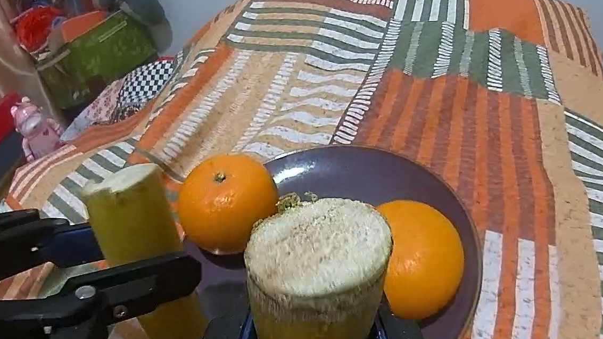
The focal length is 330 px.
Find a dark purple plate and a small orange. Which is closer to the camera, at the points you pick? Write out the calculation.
Dark purple plate: at (368, 175), depth ≈ 23.0 cm
Small orange: at (229, 192), depth ≈ 18.9 cm
Depths: 18.9 < 23.0
Answer: small orange
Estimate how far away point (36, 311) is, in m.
0.065
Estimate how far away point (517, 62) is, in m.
0.295
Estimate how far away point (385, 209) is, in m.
0.162
